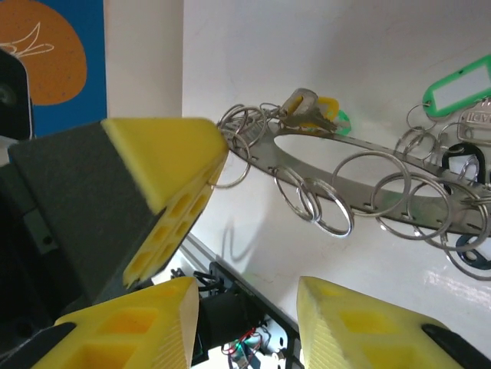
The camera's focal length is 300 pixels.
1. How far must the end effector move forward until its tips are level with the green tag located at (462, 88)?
Close to 11.6 cm.
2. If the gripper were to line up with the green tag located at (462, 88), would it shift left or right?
Should be right.
